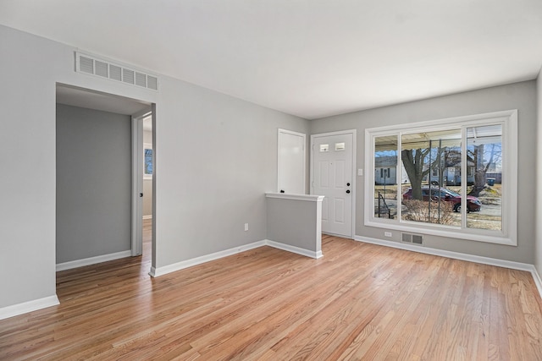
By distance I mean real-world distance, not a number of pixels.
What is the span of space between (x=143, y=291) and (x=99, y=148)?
2295 mm

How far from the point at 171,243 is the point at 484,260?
438 cm

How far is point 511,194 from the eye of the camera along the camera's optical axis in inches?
137

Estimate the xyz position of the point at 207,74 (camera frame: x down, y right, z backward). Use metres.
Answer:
(-1.35, -0.80, -3.26)

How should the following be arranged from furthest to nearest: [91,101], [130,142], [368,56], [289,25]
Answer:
1. [130,142]
2. [91,101]
3. [368,56]
4. [289,25]

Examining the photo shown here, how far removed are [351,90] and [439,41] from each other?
1.44 meters

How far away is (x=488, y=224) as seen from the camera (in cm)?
373

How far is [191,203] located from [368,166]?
3.29 m

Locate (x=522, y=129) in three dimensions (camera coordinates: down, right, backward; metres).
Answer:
(-0.68, 3.37, -3.42)

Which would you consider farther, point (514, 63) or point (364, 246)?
point (364, 246)

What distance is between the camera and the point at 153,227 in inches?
126

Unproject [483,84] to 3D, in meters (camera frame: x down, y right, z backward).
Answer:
(-1.32, 2.94, -3.53)

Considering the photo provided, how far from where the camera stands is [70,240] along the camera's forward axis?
3549 mm

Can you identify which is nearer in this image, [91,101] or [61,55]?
[61,55]

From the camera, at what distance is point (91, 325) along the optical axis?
2117mm

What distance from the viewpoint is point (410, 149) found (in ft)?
14.7

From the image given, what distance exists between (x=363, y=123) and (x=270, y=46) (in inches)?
117

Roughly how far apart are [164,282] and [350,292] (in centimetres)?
210

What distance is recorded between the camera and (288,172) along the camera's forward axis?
5199 millimetres

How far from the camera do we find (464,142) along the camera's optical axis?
390cm

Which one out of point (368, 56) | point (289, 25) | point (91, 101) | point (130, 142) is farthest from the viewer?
point (130, 142)

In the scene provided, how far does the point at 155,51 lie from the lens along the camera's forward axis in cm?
266

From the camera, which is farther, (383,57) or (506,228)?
(506,228)
